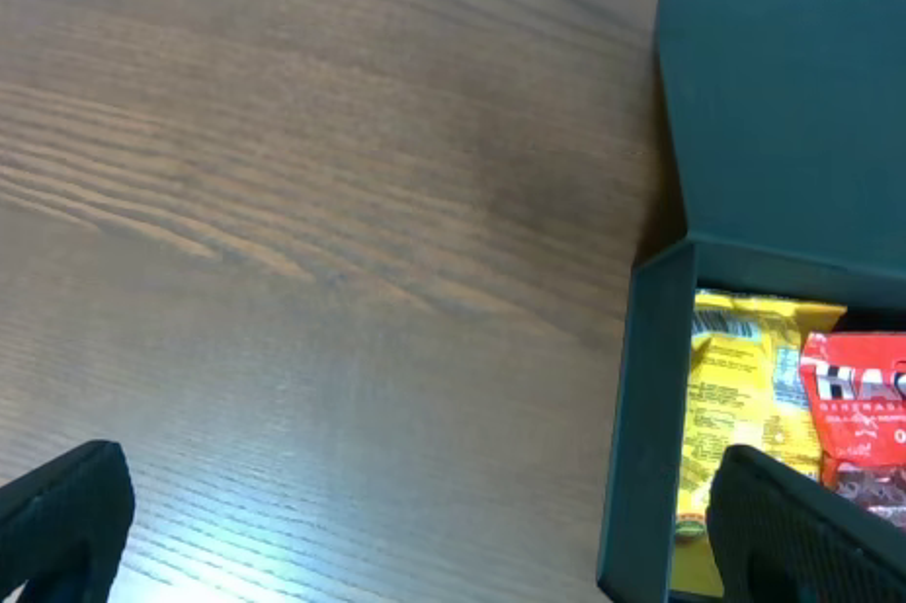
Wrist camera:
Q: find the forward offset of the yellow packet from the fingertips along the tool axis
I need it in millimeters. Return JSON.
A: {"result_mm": 213}
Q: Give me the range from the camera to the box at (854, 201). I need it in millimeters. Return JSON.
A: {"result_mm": 331}
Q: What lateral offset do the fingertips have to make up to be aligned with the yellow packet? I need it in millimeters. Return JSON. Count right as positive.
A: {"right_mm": 179}
